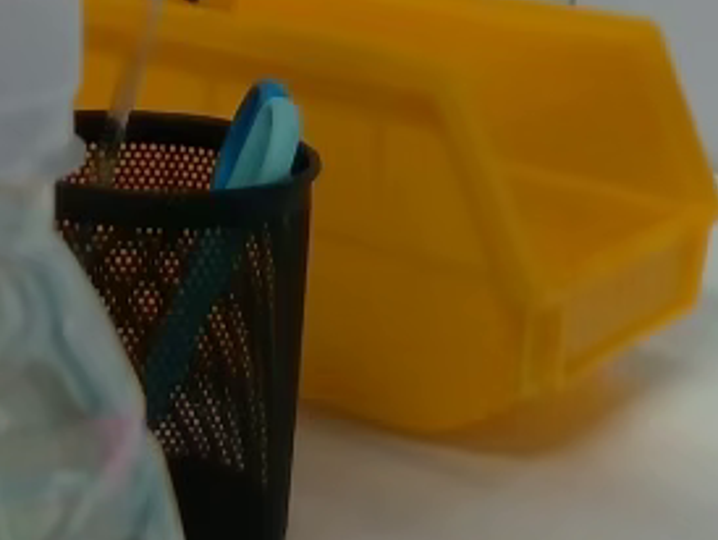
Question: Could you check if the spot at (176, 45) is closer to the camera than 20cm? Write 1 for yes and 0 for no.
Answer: 0

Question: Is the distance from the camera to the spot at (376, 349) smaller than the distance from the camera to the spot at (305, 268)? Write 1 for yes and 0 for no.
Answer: 0

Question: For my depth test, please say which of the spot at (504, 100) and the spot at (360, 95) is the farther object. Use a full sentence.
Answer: Ranking the spot at (504, 100) and the spot at (360, 95) by depth, the farther comes out as the spot at (504, 100).

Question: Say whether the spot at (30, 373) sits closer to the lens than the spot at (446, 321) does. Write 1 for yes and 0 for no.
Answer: 1

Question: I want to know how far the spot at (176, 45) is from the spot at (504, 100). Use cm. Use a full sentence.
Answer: The distance of the spot at (176, 45) from the spot at (504, 100) is about 13.7cm.

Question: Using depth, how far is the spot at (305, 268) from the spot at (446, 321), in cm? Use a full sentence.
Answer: The direct distance between the spot at (305, 268) and the spot at (446, 321) works out to 8.5cm.

